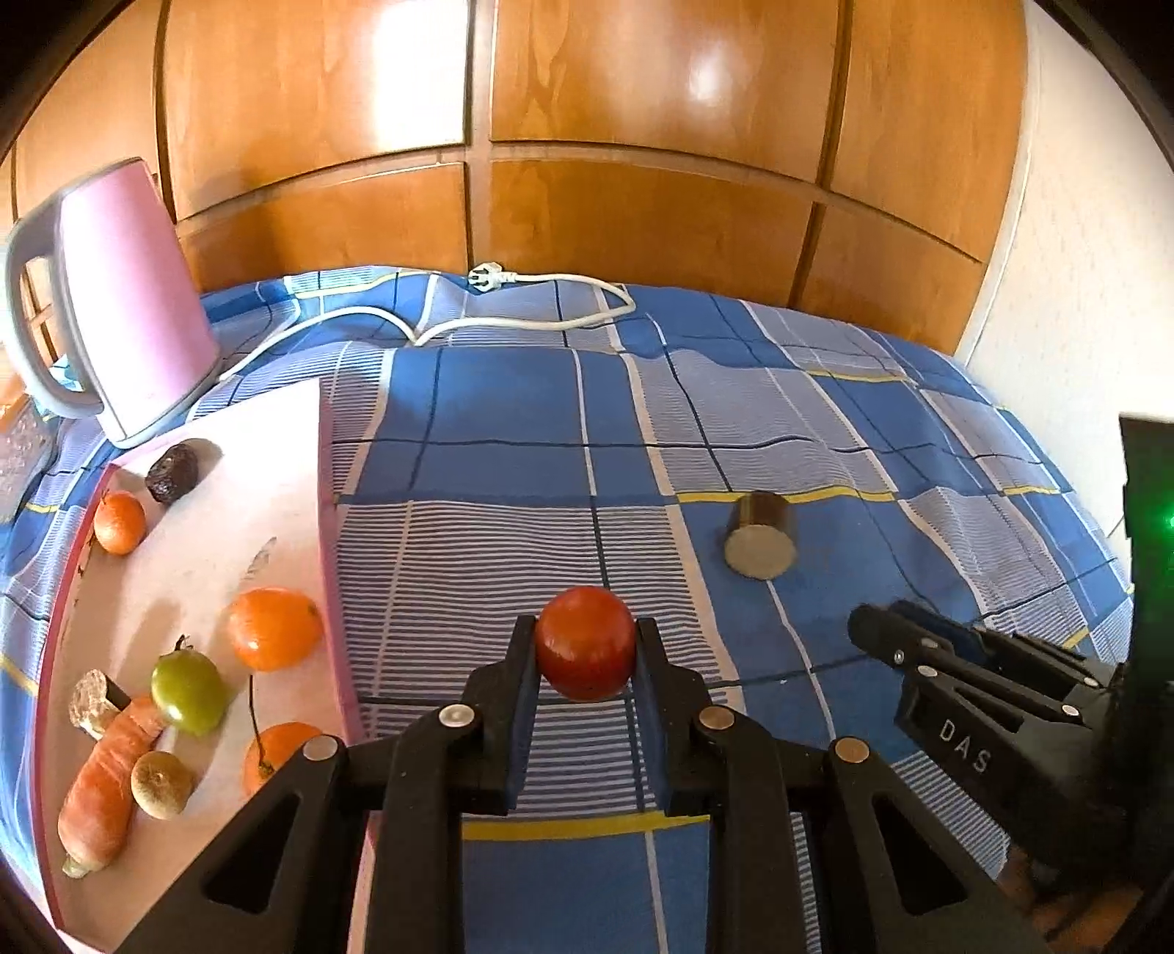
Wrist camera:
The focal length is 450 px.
[request] Were the two exactly the same model, which would appear bigger in this gripper's view, the red tomato seen at 585,634 or the blue checked bedcover seen at 503,468?
[reply] the red tomato
[request] Assuming the lens faces north, is the red tomato seen at 585,634 east or west of the tangerine seen at 275,627?
[reply] east
[request] If a loop walks image rows from top to bottom, which of the red tomato seen at 585,634 or the blue checked bedcover seen at 503,468 does it hit first?
[reply] the blue checked bedcover
[request] Two claims: the red tomato seen at 585,634 is to the left of the tangerine seen at 275,627, or the red tomato seen at 585,634 is to the right of the tangerine seen at 275,627, from the camera's view. Which direction appears in the false claim: right or left?
[reply] left
